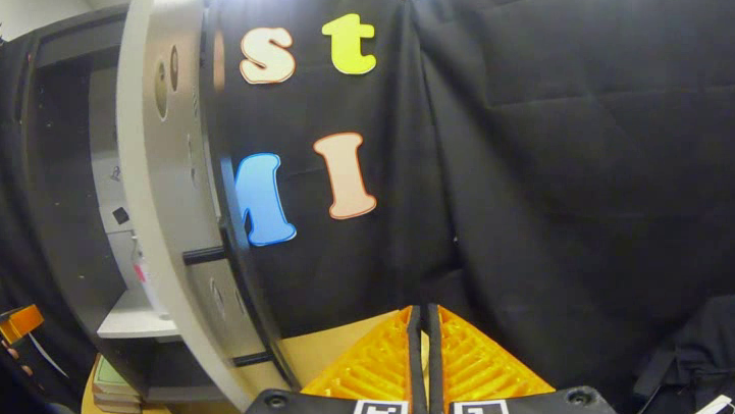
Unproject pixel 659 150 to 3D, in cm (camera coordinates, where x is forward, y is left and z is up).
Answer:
(51.7, -66.4, 13.0)

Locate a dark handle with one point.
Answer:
[204,254]

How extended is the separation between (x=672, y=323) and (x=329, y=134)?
121.9 centimetres

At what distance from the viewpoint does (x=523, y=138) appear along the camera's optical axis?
805mm

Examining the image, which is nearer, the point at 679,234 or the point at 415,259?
the point at 679,234

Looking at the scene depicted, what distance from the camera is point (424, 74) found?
1067 mm

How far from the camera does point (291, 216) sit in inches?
38.11

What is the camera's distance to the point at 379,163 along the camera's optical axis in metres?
1.086

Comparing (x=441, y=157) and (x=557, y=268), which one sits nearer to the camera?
(x=557, y=268)

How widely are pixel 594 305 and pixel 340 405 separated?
93.7 cm

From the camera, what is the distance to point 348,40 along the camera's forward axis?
102.8cm

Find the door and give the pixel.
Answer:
[160,186]

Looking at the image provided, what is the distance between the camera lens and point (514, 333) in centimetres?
89.5

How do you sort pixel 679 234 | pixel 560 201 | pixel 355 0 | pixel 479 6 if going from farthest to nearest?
pixel 355 0
pixel 479 6
pixel 560 201
pixel 679 234

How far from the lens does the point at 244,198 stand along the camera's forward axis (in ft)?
2.928

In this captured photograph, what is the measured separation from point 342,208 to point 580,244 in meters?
0.719

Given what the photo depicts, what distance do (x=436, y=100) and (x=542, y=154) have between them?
42.8 cm

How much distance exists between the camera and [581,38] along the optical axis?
62.4cm

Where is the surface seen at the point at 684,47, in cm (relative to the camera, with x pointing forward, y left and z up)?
(39.3, -73.3, 41.2)
